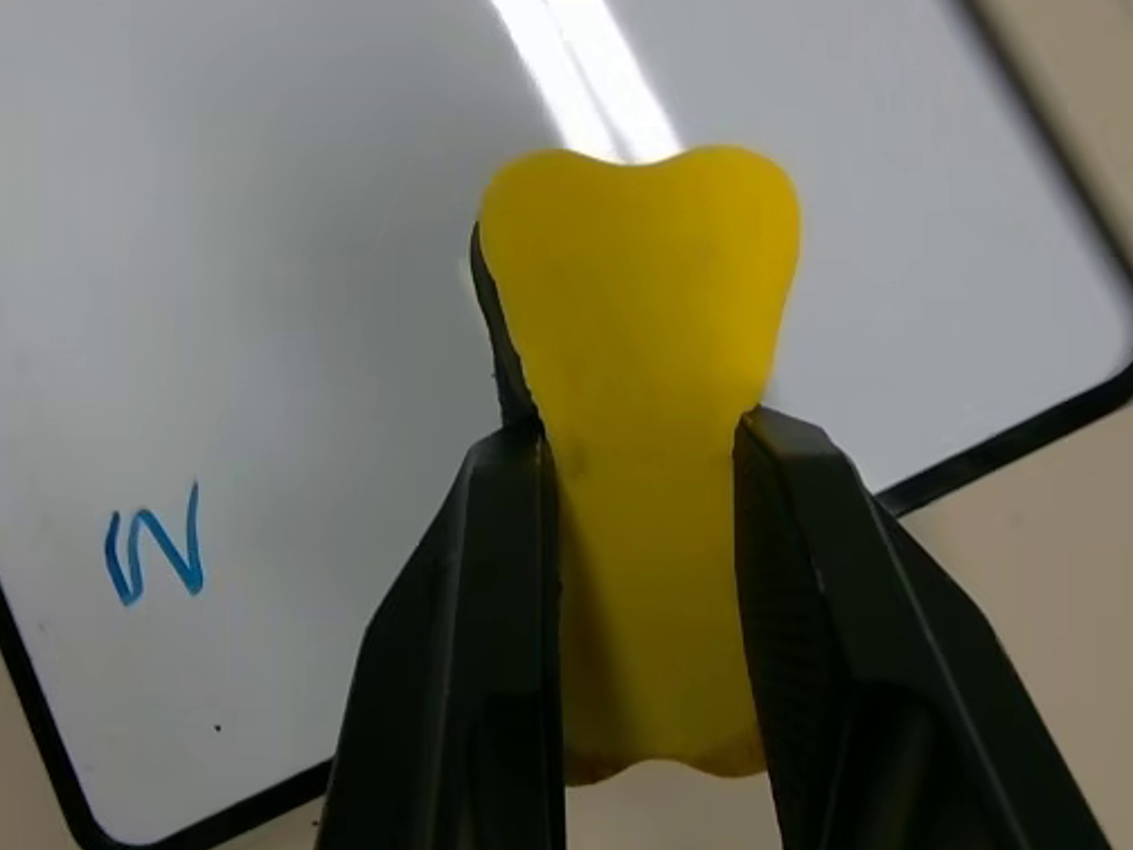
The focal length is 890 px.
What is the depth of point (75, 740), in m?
0.16
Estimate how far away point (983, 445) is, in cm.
15.0
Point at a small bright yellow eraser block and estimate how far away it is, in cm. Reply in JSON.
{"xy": [640, 276], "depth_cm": 9.4}
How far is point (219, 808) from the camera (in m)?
0.16
